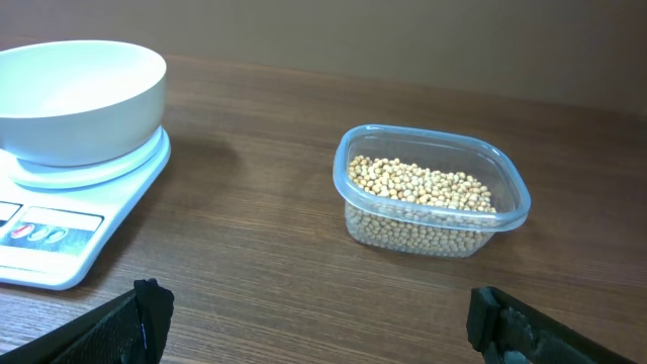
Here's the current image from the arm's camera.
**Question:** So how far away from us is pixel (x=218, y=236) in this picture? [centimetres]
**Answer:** 30.1 cm

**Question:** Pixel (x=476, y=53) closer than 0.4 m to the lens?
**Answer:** nope

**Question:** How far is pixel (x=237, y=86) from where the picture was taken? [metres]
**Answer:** 0.529 m

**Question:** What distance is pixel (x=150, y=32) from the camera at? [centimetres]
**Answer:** 58.8 cm

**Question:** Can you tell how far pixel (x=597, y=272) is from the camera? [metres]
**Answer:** 0.303 m

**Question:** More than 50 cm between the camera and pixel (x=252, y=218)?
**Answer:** nope

